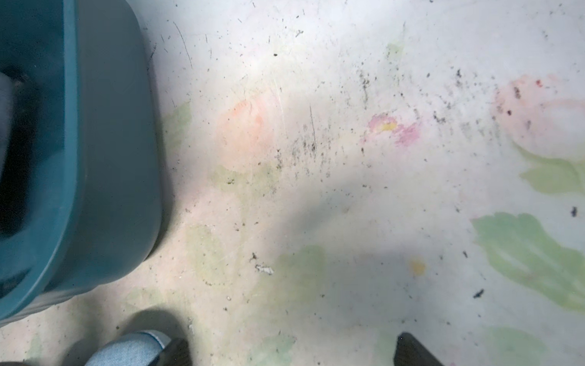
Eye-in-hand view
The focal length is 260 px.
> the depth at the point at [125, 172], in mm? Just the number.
135
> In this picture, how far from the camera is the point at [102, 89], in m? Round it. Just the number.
0.14
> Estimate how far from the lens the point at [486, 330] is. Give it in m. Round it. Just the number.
0.11
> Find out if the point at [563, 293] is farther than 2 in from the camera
yes
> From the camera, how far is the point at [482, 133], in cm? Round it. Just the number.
13
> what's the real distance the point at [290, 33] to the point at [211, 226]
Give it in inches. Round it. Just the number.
5
